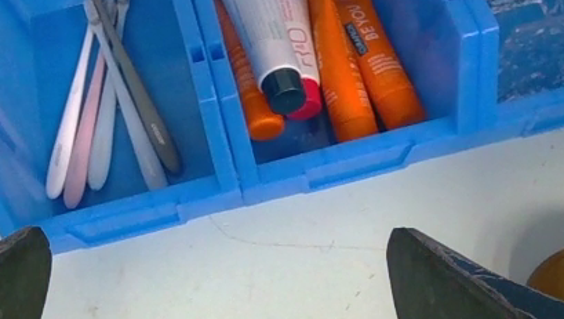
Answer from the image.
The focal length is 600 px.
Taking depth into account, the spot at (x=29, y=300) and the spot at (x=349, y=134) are 31 cm apart.
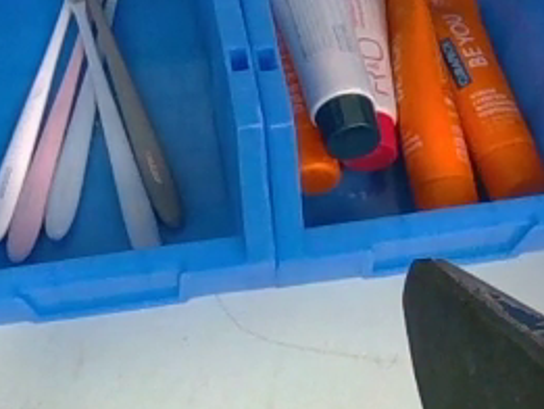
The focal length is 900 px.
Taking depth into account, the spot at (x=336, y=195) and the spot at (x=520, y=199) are 9 cm apart.
